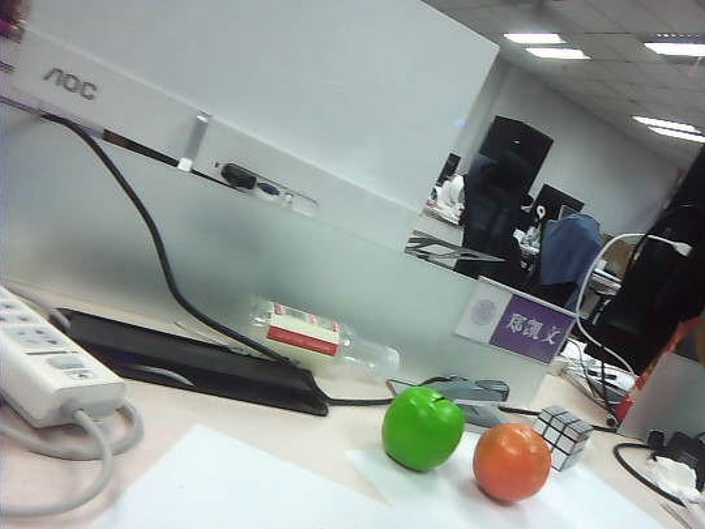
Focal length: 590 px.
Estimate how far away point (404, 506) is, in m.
0.52
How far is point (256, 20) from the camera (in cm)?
74.0
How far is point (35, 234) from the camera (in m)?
0.59
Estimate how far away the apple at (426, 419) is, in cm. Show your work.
Physical size ≈ 7.4 cm
Opposite edges: (399, 461), (442, 397)
Apparent size = √((442 - 399)² + (461 - 397)²) = 77 px
Depth = focal length × physical size / apparent size = 590 × 7.4 / 77 = 56.7 cm
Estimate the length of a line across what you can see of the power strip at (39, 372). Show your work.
Physical size ≈ 6.6 cm
Opposite edges: (13, 407), (67, 338)
Apparent size = √((67 - 13)² + (407 - 338)²) = 88 px
